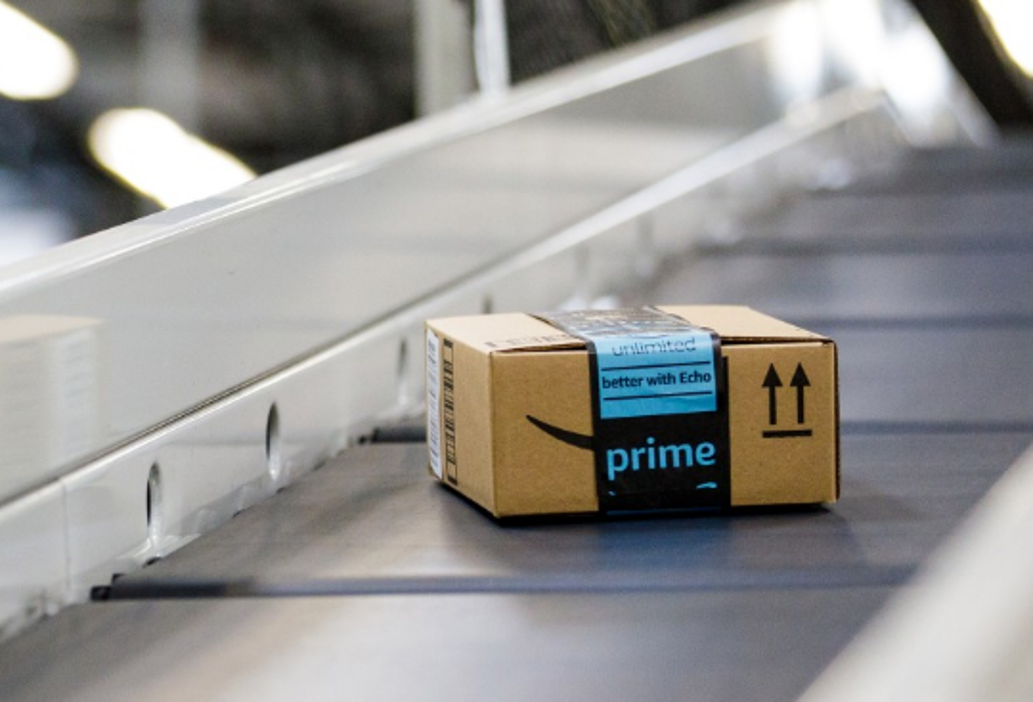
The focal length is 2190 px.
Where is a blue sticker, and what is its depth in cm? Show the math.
Position in the image: (655, 373)
Endpoints: (597, 375), (716, 373)
Span in pixels = sqrt((716 - 597)^2 + (375 - 373)^2) = 119 px
Real span: about 6.7 cm
Depth = focal length * real span / span in pixels = 2190 * 6.7 / 119 = 123.3 cm
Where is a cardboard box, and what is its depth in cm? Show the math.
Position in the image: (645, 460)
Endpoints: (427, 406), (836, 414)
Span in pixels = sqrt((836 - 427)^2 + (414 - 406)^2) = 409 px
Real span: about 23.4 cm
Depth = focal length * real span / span in pixels = 2190 * 23.4 / 409 = 125.3 cm
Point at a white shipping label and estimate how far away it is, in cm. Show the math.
Position in the image: (433, 404)
Endpoints: (429, 329), (439, 479)
Span in pixels = sqrt((439 - 429)^2 + (479 - 329)^2) = 150 px
Real span: about 9.3 cm
Depth = focal length * real span / span in pixels = 2190 * 9.3 / 150 = 135.8 cm
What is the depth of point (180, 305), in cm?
124.9
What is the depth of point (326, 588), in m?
1.160
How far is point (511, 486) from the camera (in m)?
1.247
